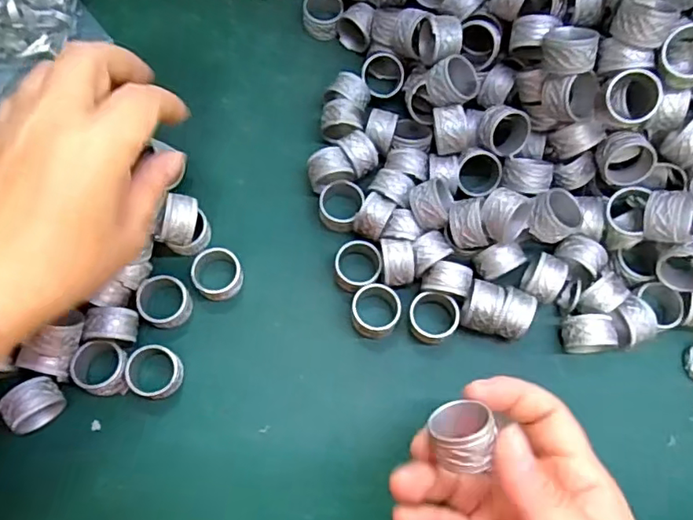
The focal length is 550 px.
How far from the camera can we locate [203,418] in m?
0.303

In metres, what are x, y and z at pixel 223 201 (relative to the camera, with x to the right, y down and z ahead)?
(-0.076, -0.036, 0.340)

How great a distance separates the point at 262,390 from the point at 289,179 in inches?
5.16

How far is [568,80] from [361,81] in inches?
4.79

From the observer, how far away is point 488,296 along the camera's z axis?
30.3cm

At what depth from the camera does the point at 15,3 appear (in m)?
0.327

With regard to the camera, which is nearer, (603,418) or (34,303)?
(34,303)

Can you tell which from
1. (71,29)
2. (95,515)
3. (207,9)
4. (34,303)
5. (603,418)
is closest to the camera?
(34,303)

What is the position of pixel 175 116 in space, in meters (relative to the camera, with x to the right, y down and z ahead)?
(-0.082, -0.068, 0.264)

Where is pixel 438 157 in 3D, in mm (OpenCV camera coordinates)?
(54, -61, 331)

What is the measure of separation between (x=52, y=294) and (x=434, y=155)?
0.717 feet

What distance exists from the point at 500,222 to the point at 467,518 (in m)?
0.146

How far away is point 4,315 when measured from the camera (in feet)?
0.669

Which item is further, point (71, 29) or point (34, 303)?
point (71, 29)

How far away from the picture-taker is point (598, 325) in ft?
1.000

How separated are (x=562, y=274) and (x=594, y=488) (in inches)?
4.75

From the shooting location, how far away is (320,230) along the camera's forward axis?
1.113 feet

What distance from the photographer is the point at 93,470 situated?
0.290m

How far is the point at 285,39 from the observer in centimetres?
39.3

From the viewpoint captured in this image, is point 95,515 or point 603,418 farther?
point 603,418

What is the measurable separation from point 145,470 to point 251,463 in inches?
2.19

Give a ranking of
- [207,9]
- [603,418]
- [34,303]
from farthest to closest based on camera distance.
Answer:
[207,9] → [603,418] → [34,303]

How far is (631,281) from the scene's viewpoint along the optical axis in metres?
0.327
